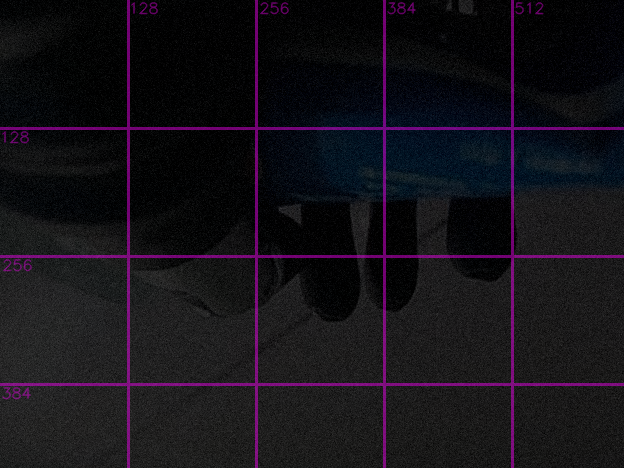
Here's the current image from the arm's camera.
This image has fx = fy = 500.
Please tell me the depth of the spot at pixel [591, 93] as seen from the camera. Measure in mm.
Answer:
61 mm
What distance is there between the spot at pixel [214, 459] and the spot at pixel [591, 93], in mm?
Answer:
1001 mm
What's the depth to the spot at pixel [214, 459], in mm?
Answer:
935 mm
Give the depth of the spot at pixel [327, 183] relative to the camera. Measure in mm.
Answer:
79 mm
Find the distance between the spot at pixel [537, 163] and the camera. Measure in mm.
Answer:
64 mm
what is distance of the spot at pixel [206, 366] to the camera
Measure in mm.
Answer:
701 mm
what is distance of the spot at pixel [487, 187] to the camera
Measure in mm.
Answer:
69 mm
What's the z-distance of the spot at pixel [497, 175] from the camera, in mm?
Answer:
67 mm
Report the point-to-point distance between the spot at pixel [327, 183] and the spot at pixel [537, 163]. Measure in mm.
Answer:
31 mm
